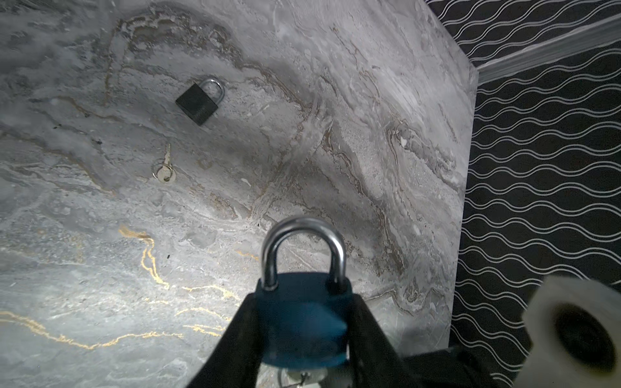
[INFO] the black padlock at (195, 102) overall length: 53 mm.
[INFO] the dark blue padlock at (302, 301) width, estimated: 36 mm.
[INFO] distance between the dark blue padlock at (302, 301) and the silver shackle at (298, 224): 27 mm.
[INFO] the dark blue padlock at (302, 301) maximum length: 53 mm.
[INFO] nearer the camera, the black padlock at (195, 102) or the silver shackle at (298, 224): The silver shackle.
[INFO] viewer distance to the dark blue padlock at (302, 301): 79 mm.
